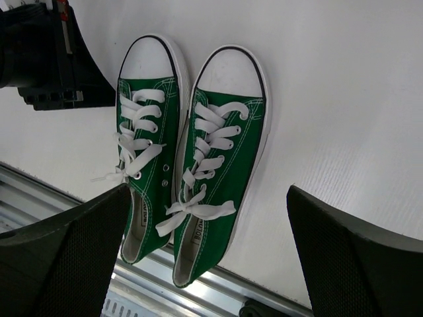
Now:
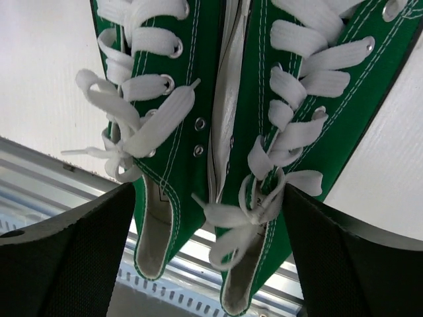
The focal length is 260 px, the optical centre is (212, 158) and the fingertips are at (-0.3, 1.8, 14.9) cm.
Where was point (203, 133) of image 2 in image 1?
[167, 172]
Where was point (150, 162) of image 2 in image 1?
[138, 183]
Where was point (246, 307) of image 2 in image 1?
[188, 281]
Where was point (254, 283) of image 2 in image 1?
[194, 269]
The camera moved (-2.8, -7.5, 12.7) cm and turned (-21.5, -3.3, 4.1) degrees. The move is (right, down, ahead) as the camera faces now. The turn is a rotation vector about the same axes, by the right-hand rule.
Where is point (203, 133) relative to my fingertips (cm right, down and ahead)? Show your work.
Match in image 1: (167, 172)
Lens distortion: small
Corrected for the turn = (167, 172) rotated by (21.5, 3.3, -4.1) degrees = (178, 75)
Parallax in y = 75 − 133 = -58 px
Pixels from centre = 75 − 158 = -83 px
Depth = (focal length × move down − pixels from centre × move ahead) / parallax = (260 × (-7.5) − (-83) × 12.7) / (-58) = (-1950 − (-1054.1)) / (-58) = -895.9 / (-58) = 15.4 cm
Right of the camera = (x − centre x) × depth / focal length = (203 − 212) × 15.4 / 260 = -0.5 cm
Down from the camera = (y − centre y) × depth / focal length = (133 − 158) × 15.4 / 260 = -1.5 cm
Offset = (right, down, depth) − fingertips = (-0.5, -1.5, 15.4) − (-0.3, 1.8, 14.9) = (-0.2, -3.3, 0.5) cm
Between the fingers? no
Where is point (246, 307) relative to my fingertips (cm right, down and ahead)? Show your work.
Match in image 1: (188, 281)
Lens distortion: small
Corrected for the turn = (188, 281) rotated by (21.5, 3.3, -4.1) degrees = (209, 176)
Parallax in y = 176 − 307 = -131 px
Pixels from centre = 176 − 158 = 18 px
Depth = (focal length × move down − pixels from centre × move ahead) / parallax = (260 × (-7.5) − 18 × 12.7) / (-131) = (-1950 − 228.6) / (-131) = -2178.6 / (-131) = 16.6 cm
Right of the camera ≈ 2.2 cm
Down from the camera ≈ 9.7 cm
Offset = (right, down, depth) − fingertips = (2.2, 9.7, 16.6) − (-0.3, 1.8, 14.9) = (2.5, 7.9, 1.7) cm
Between the fingers? no
